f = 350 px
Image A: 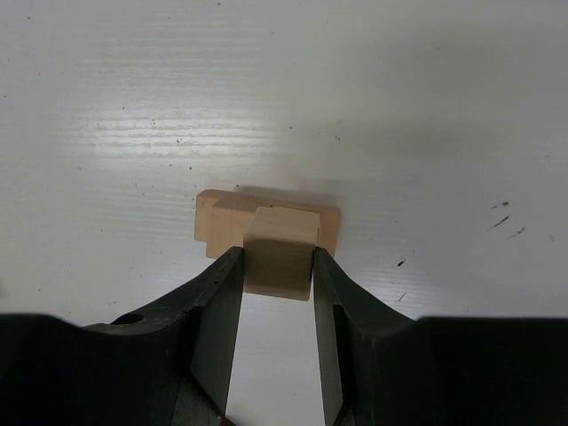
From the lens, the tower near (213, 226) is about 19 cm away.
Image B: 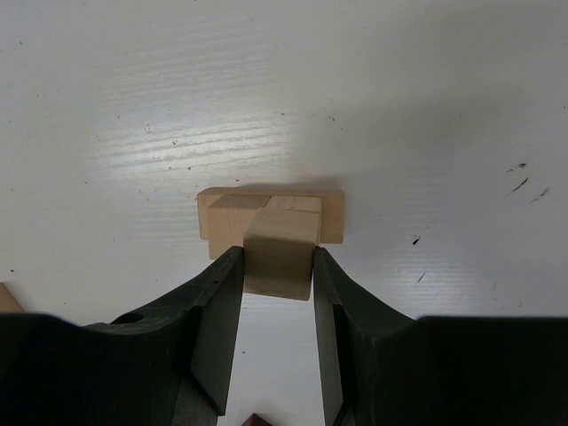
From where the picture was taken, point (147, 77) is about 21 cm away.
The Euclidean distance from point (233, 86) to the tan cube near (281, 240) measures 11 cm.
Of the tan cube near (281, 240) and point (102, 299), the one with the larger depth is point (102, 299).
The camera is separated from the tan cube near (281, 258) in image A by 15 cm.
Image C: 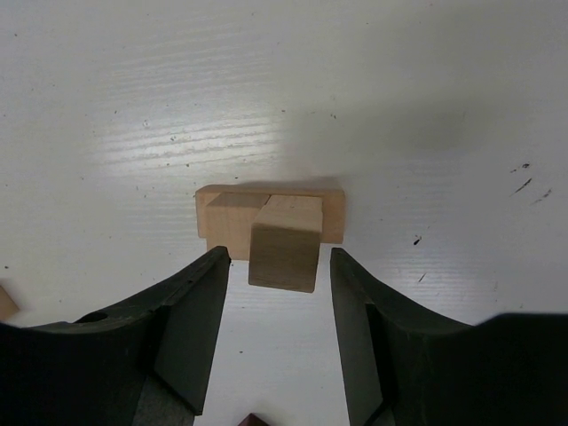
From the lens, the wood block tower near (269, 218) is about 15 cm away.
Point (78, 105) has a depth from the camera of 21 cm.
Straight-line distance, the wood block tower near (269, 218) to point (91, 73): 15 cm.
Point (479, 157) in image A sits 21 cm from the camera.
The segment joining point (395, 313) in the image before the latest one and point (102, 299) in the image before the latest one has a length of 25 cm.
